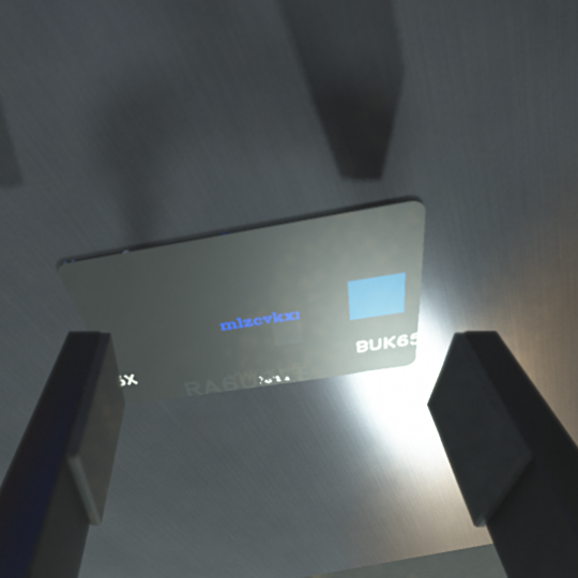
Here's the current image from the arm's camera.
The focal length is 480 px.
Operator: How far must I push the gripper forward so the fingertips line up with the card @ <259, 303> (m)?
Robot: 0.028 m.
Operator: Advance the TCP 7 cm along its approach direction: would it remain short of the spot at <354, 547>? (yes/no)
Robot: No.
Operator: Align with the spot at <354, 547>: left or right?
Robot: Right.
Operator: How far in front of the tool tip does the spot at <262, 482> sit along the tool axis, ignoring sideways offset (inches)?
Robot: 1.2 in.
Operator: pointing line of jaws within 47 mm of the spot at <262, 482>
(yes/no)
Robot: No.
